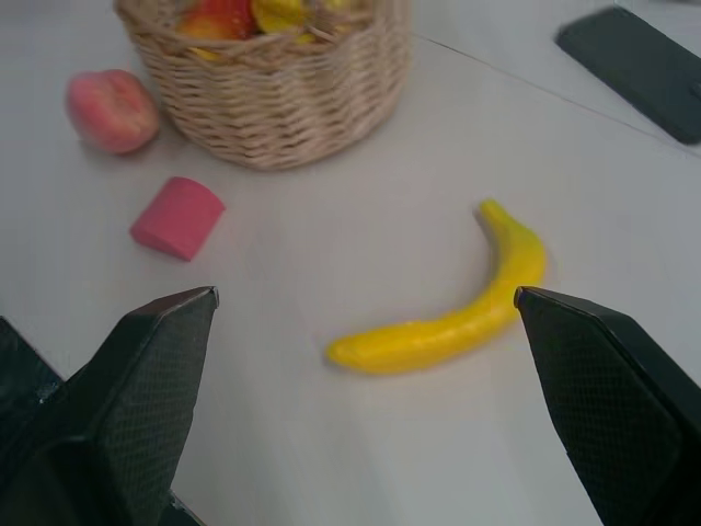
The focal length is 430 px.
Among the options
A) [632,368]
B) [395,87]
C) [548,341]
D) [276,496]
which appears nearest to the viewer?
[632,368]

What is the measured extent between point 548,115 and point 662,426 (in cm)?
33.8

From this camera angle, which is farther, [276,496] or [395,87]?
[395,87]

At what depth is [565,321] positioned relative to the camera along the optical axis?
0.272 ft

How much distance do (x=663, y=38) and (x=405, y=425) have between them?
15.86 inches

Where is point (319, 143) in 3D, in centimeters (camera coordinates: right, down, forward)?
(-1.8, -8.5, 30.9)

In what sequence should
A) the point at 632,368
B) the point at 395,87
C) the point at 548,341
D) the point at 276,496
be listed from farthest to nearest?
the point at 395,87, the point at 276,496, the point at 548,341, the point at 632,368

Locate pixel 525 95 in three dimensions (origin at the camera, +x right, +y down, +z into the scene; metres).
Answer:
(0.149, -0.138, 0.354)

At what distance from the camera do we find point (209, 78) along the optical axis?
0.26 metres

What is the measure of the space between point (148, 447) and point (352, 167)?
0.915 ft

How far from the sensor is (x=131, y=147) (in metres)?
0.32

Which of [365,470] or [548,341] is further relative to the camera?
[365,470]

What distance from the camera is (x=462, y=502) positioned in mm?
214

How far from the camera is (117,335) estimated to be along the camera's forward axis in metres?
0.07

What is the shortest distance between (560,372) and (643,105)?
350 mm

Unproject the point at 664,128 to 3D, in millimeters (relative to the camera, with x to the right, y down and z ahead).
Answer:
(245, -103, 327)

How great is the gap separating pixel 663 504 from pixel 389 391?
0.19 meters

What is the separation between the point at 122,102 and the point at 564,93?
0.34 metres

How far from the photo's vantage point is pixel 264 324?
0.885 feet

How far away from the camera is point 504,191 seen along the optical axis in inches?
12.13

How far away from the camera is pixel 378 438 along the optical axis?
233 mm

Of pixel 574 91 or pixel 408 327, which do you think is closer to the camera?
pixel 408 327

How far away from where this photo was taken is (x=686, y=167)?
1.011ft
